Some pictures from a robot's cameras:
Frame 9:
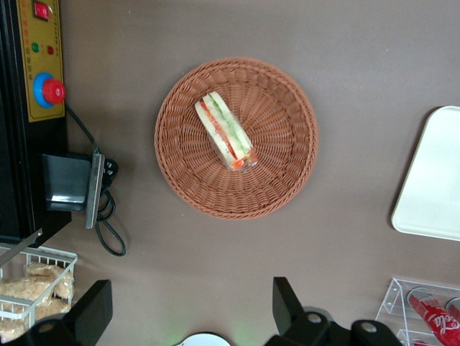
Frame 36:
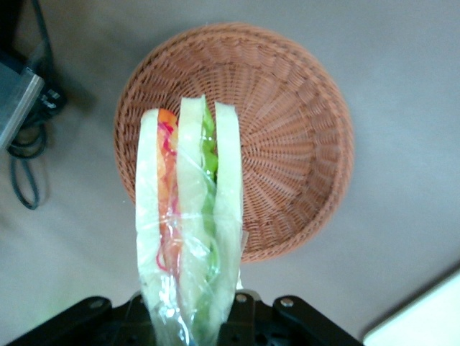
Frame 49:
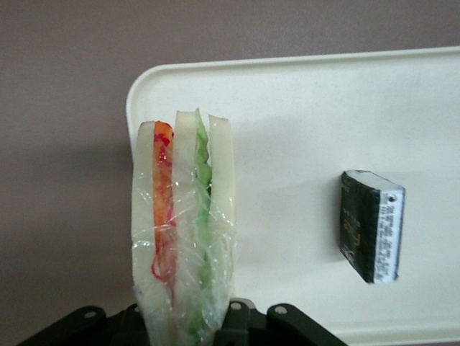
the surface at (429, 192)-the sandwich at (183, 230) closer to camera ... The sandwich at (183, 230).
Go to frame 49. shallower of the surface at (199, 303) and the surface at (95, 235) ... The surface at (199, 303).
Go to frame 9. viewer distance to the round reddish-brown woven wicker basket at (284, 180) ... 0.543 m.
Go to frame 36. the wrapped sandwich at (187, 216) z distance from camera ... 0.111 m.
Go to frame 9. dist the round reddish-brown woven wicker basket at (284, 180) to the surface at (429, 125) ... 0.293 m.
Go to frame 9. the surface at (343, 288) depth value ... 0.654 m.
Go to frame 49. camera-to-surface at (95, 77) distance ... 0.222 m.
